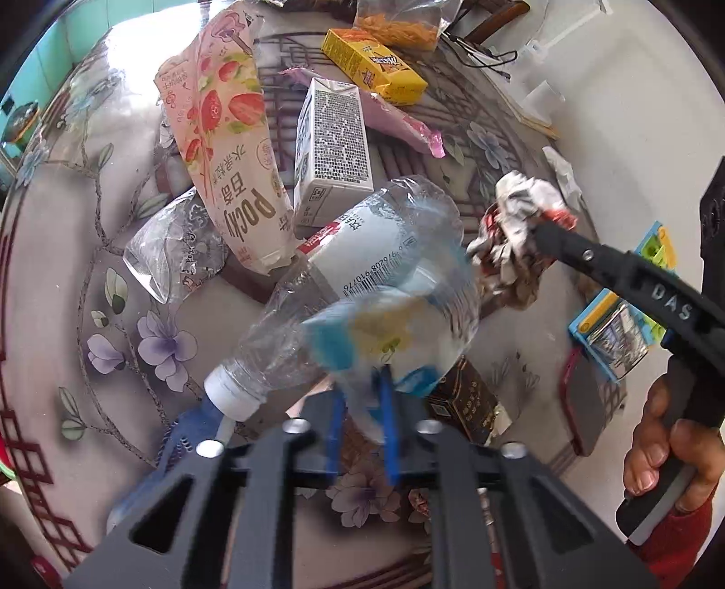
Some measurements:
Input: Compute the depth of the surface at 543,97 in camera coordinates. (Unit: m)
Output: 0.349
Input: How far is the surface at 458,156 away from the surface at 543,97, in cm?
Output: 36.7
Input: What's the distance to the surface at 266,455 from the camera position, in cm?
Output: 6.5
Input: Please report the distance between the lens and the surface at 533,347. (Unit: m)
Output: 0.249
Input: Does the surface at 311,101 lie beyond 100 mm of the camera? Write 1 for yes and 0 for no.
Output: 1
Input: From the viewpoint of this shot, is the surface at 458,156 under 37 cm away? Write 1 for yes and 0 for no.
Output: 1
